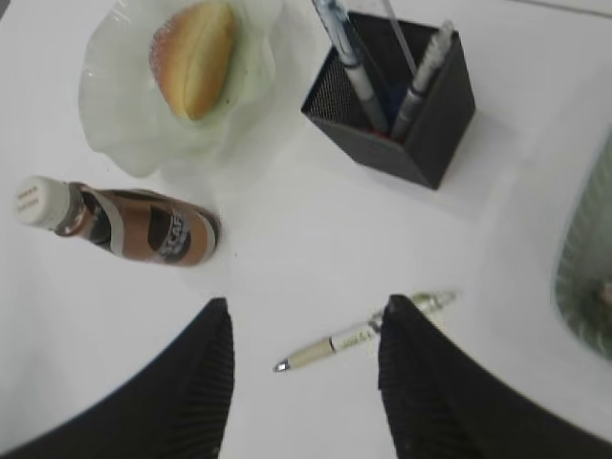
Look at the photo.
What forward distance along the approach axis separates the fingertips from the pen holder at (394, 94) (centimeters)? 27.0 cm
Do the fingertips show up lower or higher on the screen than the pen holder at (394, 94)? lower
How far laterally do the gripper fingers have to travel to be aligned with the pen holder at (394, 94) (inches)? 3.0 in right
